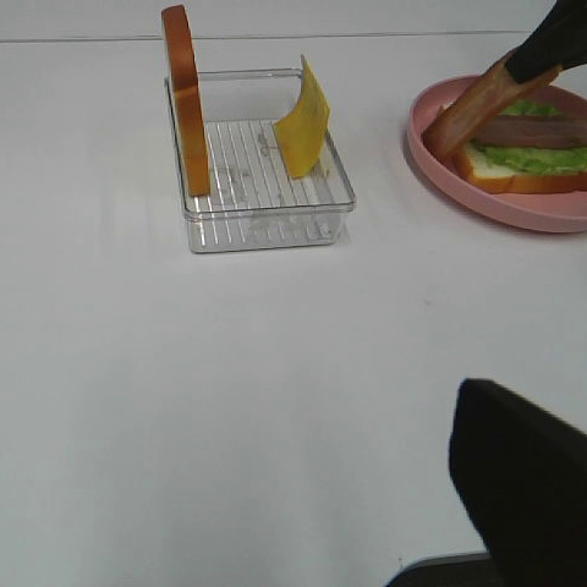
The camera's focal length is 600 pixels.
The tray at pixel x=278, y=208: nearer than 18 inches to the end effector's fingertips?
yes
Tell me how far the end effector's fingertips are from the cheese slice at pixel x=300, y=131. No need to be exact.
18 inches
